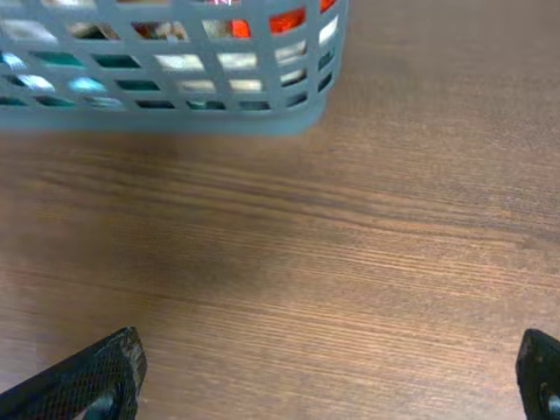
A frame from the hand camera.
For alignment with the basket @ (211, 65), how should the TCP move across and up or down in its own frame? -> 7.1 centimetres left, 5.6 centimetres up
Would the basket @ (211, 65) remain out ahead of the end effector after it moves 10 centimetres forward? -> Yes
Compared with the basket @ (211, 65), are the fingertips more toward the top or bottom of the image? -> Bottom
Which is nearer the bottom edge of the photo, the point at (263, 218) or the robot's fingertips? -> The robot's fingertips
